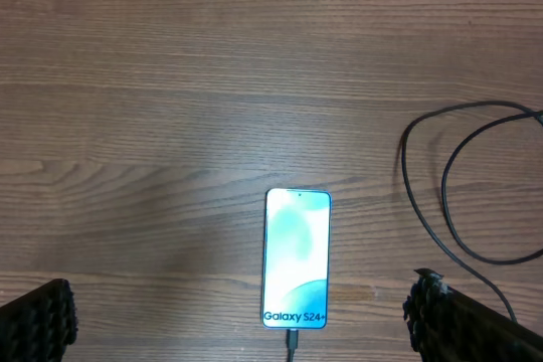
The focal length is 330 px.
<question>Can you tell how far the phone near (297, 258) is from the camera, in centimetres? Round it.</question>
<answer>37</answer>
<question>Planning a pinch grasp on the phone near (297, 258): how wide is it, in centimetres? Round it.</question>
<answer>7</answer>
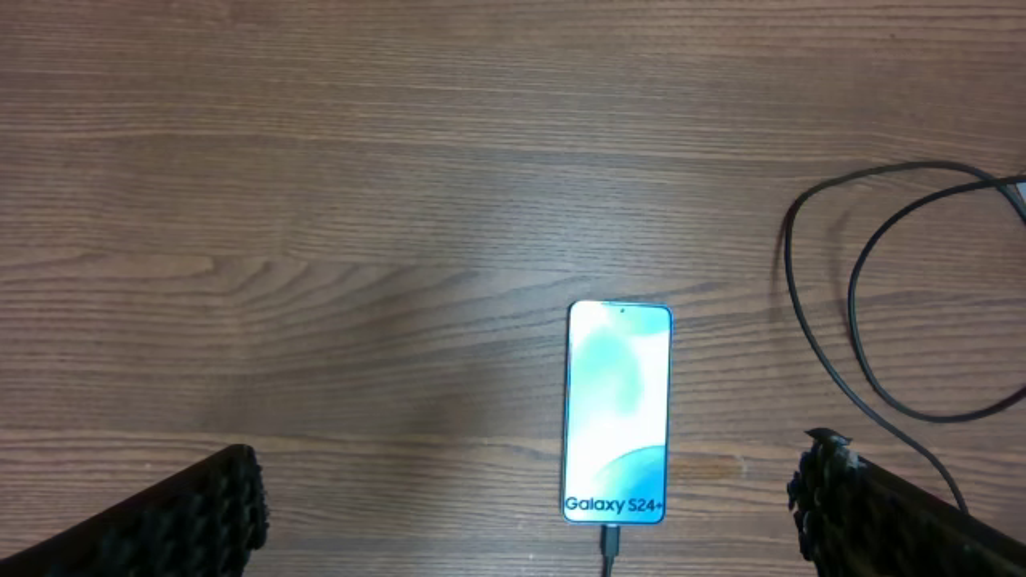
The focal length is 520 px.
<question>Can you tell how far the phone near (618, 411) is from the camera, in centimetres? Round it.</question>
<answer>37</answer>
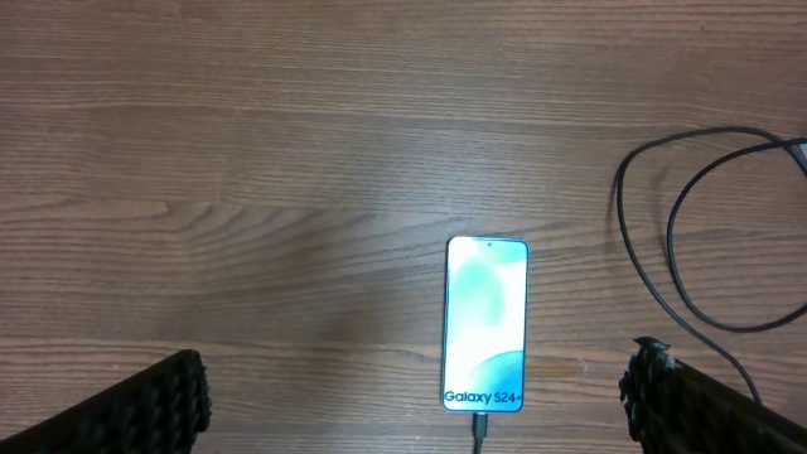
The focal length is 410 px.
<question>Can you tell how far the phone near (486, 324) is from the camera, in centimetres? Round it.</question>
<answer>37</answer>
